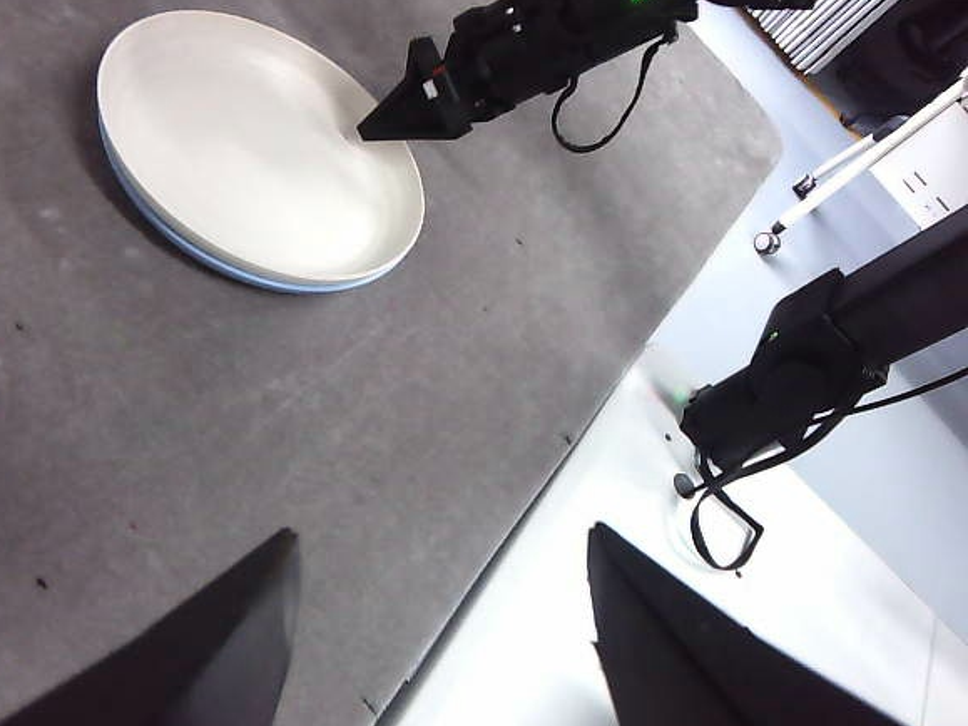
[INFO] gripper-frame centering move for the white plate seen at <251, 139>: 4.9 inches to the left, 1.4 inches up
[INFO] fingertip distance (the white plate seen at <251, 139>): 16.6 inches
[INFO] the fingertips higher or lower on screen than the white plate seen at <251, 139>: lower
